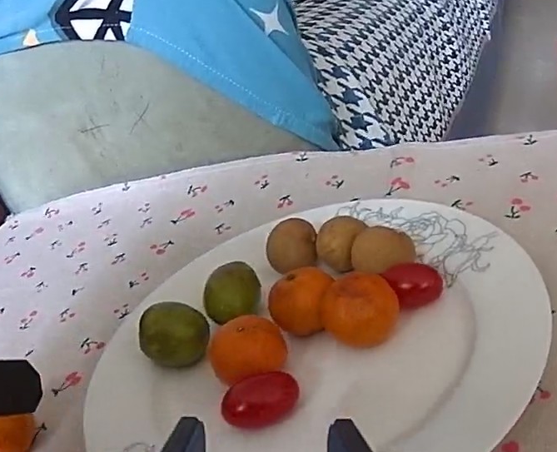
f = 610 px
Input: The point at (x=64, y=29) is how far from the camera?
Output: 0.426 m
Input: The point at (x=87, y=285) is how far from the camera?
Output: 0.387 m
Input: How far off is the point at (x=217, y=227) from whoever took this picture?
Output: 0.398 m
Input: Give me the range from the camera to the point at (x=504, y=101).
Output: 1.232 m
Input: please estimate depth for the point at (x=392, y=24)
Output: 0.670 m
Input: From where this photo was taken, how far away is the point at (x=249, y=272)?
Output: 0.293 m
